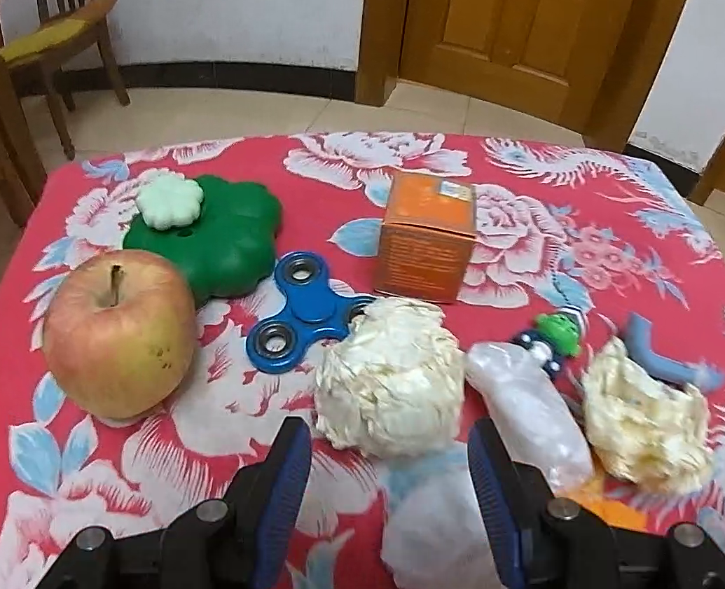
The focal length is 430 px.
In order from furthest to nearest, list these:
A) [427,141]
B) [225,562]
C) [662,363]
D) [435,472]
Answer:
[427,141] → [662,363] → [435,472] → [225,562]

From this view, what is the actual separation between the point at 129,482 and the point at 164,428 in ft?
0.101

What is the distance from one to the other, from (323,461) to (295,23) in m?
1.517

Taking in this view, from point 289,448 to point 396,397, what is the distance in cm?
5.3

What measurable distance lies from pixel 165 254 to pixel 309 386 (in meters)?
0.101

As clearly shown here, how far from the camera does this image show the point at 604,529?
0.062 meters

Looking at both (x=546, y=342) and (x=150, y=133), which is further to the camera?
(x=150, y=133)

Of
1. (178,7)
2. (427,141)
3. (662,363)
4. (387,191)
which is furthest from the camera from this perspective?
(178,7)

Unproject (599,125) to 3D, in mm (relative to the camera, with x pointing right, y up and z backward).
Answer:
(850, 632, -1314)

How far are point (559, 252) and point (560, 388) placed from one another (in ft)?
0.328

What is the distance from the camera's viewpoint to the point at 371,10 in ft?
3.864

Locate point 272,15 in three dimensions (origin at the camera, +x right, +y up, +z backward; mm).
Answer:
(-333, 979, -1264)

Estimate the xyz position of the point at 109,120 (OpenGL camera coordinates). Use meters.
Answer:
(-1.032, 0.711, -1.429)

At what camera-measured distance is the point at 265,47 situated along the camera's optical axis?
54.06 inches

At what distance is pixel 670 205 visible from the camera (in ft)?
1.010

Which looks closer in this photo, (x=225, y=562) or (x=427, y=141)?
(x=225, y=562)

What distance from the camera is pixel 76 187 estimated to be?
0.289m

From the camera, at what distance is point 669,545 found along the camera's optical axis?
55mm

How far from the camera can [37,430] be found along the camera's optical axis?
0.168 meters

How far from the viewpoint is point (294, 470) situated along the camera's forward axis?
0.329 feet

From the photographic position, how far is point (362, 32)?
49.27 inches

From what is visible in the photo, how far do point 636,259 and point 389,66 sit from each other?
4.844 feet

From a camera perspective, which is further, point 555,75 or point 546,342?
point 555,75
